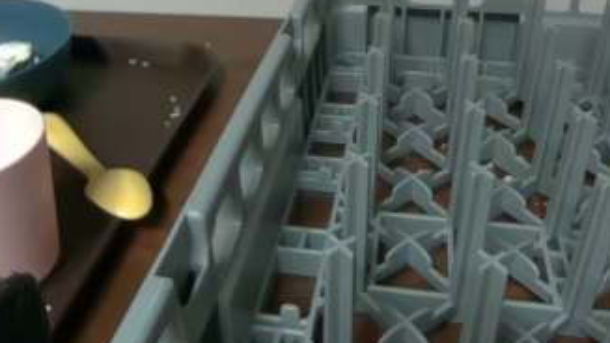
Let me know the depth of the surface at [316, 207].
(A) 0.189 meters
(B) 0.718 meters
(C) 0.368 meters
C

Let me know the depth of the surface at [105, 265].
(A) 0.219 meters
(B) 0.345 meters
B

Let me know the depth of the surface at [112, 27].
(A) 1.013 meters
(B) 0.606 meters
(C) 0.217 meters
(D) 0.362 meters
B

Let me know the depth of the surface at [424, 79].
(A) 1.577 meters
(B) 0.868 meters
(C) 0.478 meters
C

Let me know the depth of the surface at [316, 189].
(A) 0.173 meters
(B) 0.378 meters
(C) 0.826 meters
B

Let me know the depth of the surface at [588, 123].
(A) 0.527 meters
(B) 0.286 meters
B

